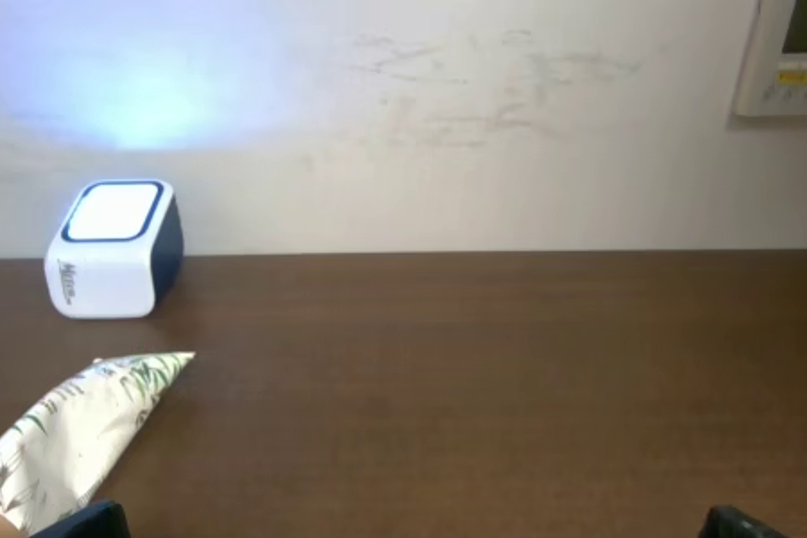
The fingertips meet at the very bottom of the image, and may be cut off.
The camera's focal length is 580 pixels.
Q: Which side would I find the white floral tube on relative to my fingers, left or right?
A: left
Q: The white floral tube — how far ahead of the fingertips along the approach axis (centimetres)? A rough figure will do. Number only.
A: 15
